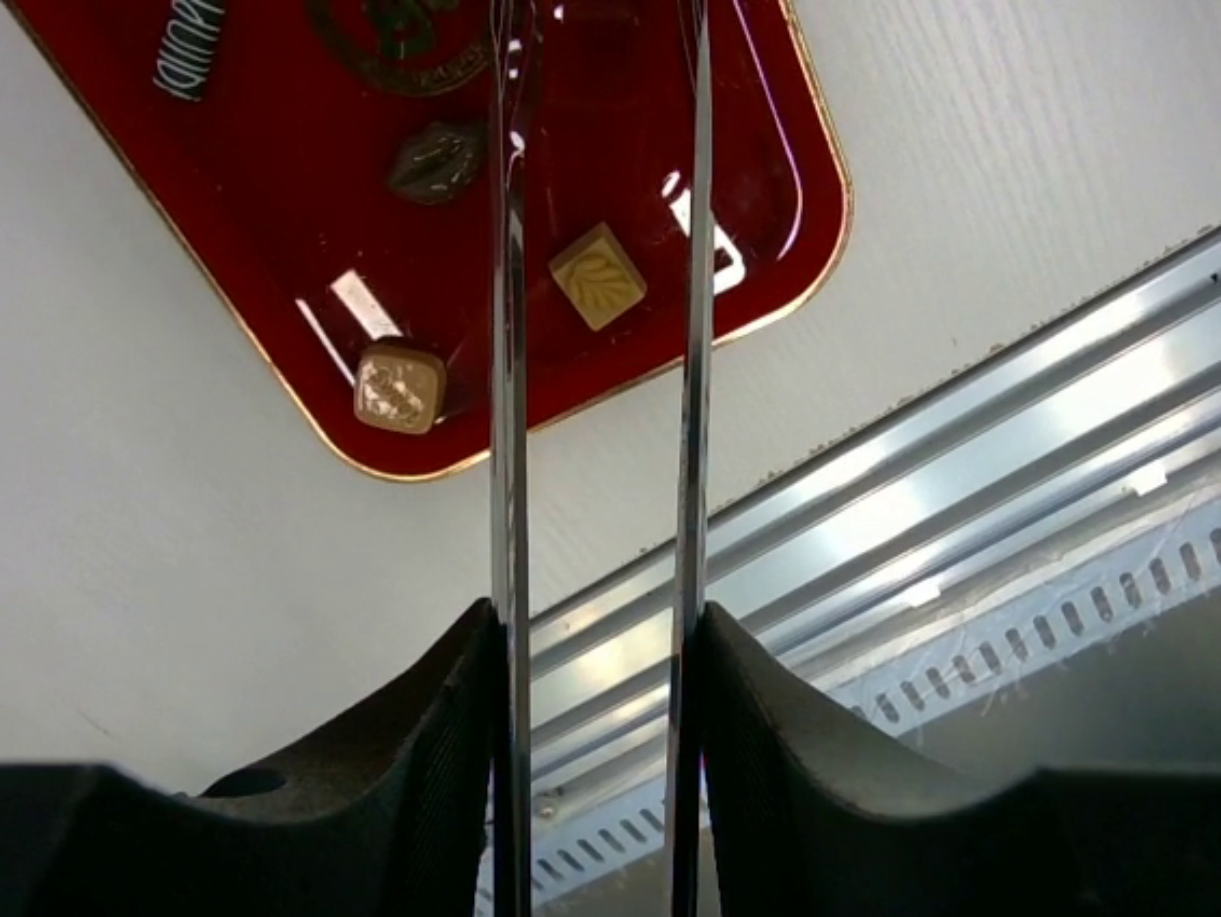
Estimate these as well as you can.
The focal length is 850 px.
check: width of the gold square near <596, 275> < 8 mm?
a) No
b) Yes
=> a
Any idea how far the red tray near <264, 171> is from the gold square near <596, 275>?
a) 62 mm
b) 97 mm
=> b
